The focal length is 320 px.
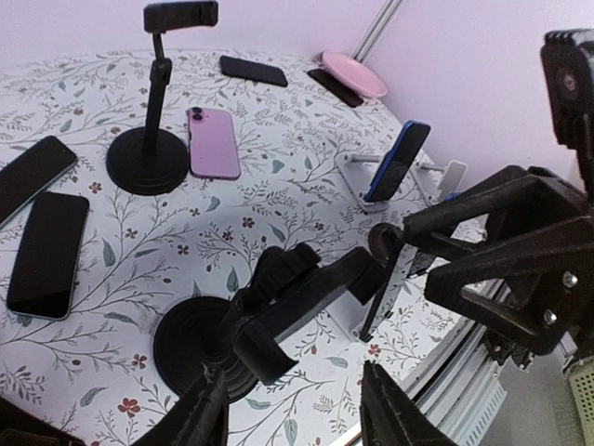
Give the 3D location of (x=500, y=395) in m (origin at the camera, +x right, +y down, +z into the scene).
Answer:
(0.345, 0.293, 0.407)

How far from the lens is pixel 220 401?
8.5cm

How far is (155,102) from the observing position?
0.990ft

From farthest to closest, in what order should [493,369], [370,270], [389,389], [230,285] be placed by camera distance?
[493,369] > [230,285] > [370,270] > [389,389]

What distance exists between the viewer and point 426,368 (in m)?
0.384

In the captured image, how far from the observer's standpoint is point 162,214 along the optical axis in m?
0.350

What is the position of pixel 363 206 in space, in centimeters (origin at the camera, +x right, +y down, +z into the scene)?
(10.8, -2.6, 50.3)

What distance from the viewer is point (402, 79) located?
77.8 centimetres

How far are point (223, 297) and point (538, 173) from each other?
306mm

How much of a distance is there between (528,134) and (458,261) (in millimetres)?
668

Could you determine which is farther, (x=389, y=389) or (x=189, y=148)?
(x=189, y=148)

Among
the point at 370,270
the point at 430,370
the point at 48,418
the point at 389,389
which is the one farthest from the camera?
the point at 430,370

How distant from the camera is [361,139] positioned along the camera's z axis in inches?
24.72

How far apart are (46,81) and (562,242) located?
0.632 metres

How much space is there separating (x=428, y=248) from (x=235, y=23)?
2.097 feet

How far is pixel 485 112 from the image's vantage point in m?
0.626

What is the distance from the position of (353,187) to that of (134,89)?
1.322ft

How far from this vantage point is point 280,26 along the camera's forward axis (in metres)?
0.640

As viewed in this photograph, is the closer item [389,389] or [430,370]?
[389,389]

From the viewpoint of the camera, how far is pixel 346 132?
619mm

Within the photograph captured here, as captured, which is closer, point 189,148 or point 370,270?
point 370,270

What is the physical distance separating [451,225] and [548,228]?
5.2 cm

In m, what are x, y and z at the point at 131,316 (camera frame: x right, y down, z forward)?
(-0.162, 0.092, 0.274)
